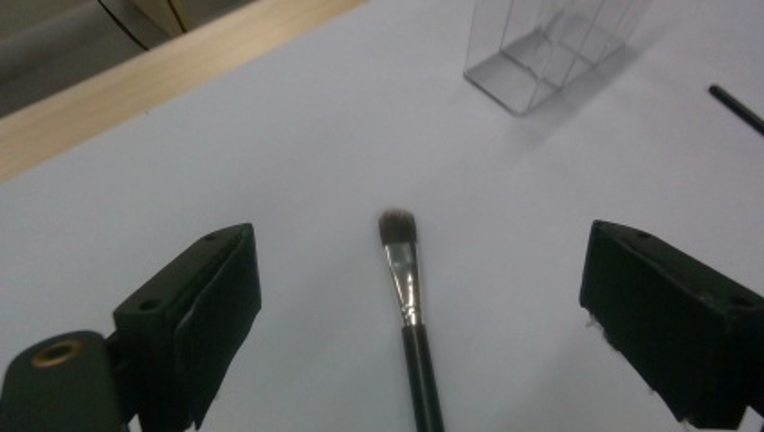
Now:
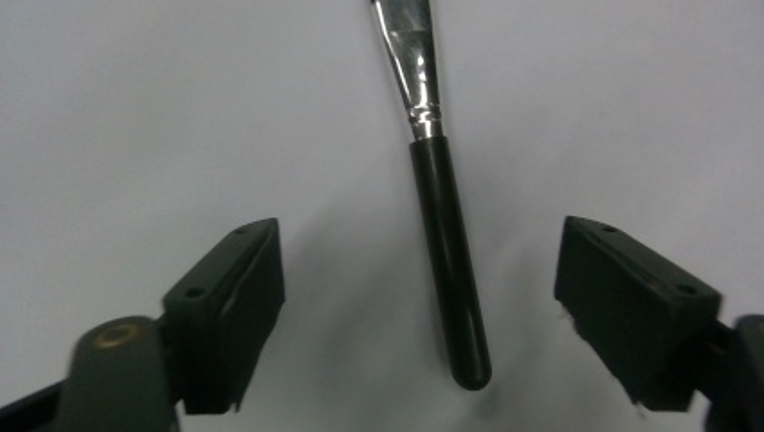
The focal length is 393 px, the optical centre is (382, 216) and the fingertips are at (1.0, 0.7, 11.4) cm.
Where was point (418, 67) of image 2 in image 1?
[408, 282]
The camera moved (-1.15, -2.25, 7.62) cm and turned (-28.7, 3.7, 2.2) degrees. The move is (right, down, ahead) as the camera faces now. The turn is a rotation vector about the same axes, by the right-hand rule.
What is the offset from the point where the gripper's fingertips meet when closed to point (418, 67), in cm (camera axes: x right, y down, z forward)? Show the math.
Match in image 1: (408, 282)
Lens distortion: small
Without the rotation = (408, 282) rotated by (28.7, -3.7, -2.2) degrees = (381, 79)
Disparity in x = 381 − 418 = -37 px
Pixels from centre = 381 − 382 = -1 px
Depth = (focal length × move right − pixels from centre × move ahead) / disparity = (393 × (-1.15) − (-1) × 7.62) / (-37) = (-451.95 − (-7.62)) / (-37) = -444.33 / (-37) = 12.0 cm
Right of the camera = (x − centre x) × depth / focal length = (418 − 382) × 12.0 / 393 = 1.1 cm
Down from the camera = (y − centre y) × depth / focal length = (67 − 216) × 12.0 / 393 = -4.5 cm
From the fingertips = (right, down, depth) − fingertips = (1.1, -4.5, 12.0) − (1.0, 0.7, 11.4) = (0.1, -5.2, 0.6) cm
Between the fingers? no
